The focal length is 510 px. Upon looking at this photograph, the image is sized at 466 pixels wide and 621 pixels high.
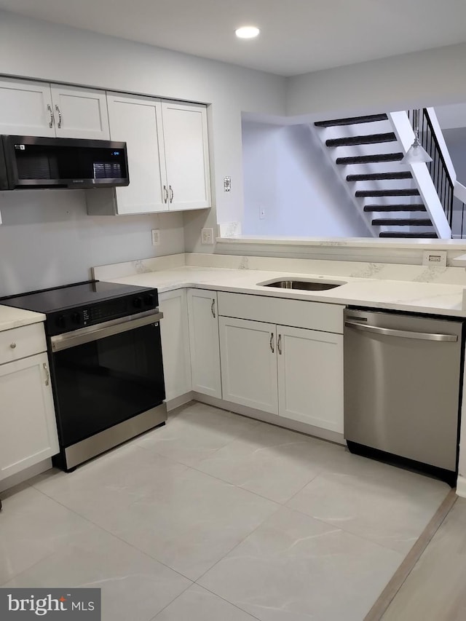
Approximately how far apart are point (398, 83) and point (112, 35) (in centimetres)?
203

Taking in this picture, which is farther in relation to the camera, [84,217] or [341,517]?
[84,217]

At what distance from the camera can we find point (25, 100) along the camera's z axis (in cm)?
271

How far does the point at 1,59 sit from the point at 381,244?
2.32 m

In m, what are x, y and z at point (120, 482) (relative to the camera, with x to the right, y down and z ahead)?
(-0.59, 0.90, 2.67)

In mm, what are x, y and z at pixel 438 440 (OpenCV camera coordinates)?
(994, 627, 2465)

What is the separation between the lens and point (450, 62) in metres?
3.47

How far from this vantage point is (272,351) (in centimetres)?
306

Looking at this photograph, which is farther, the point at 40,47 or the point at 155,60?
the point at 155,60

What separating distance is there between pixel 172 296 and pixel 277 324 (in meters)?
0.76

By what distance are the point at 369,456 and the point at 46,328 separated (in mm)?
1852

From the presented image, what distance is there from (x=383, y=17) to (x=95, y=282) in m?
2.36

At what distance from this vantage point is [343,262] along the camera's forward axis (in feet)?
10.8

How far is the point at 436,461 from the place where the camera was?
8.18 ft

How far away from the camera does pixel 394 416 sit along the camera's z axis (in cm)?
260

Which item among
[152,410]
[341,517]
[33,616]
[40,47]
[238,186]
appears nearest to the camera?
[33,616]

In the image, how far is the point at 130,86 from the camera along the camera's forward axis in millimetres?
3207

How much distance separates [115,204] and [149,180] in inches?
13.6

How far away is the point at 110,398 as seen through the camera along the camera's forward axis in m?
2.93

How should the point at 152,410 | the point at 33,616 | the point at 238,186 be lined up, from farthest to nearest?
the point at 238,186
the point at 152,410
the point at 33,616

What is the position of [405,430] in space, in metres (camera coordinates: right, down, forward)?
(0.87, 0.61, 2.57)

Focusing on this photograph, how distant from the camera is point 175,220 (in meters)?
4.07

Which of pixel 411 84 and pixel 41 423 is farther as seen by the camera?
pixel 411 84
